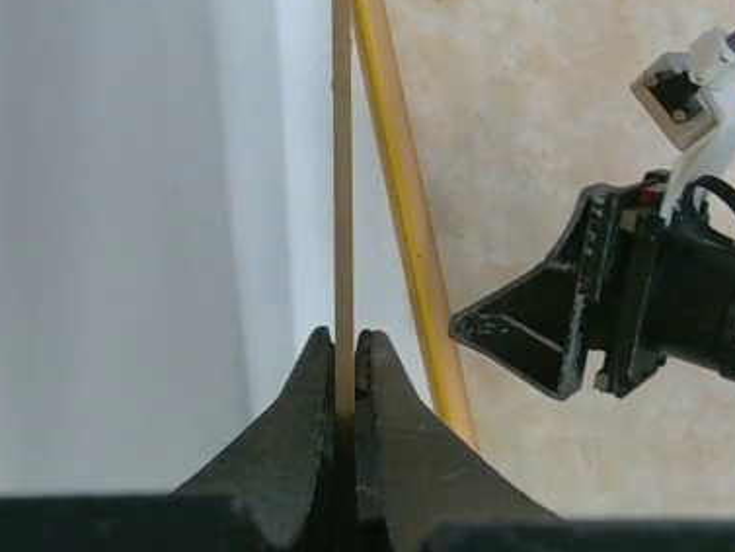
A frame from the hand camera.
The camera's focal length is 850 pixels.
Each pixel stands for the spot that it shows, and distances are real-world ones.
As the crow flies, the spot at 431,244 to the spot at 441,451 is 43 cm.
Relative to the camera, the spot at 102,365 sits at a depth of 42 cm.
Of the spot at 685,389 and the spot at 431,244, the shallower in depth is the spot at 431,244.
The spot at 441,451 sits 9 cm from the camera.
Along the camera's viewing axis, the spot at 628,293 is 38 cm out.
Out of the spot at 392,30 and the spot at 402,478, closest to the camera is the spot at 402,478.
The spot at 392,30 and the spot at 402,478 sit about 49 cm from each other.
